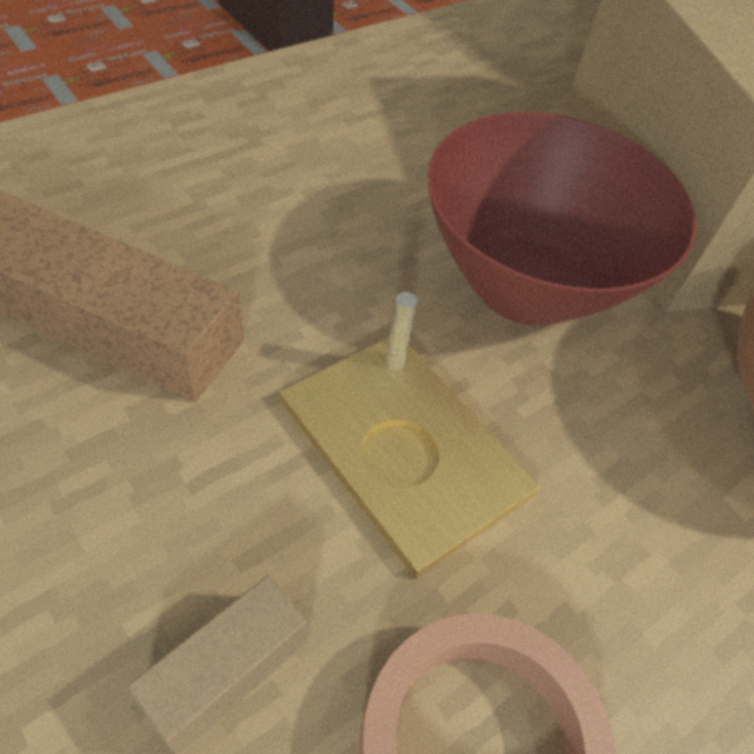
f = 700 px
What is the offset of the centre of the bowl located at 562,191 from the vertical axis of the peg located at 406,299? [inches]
4.7
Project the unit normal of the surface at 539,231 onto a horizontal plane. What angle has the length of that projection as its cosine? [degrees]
36
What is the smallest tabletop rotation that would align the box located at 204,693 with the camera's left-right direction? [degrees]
43
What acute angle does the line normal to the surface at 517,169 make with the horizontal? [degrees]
29
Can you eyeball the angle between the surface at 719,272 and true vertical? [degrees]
0
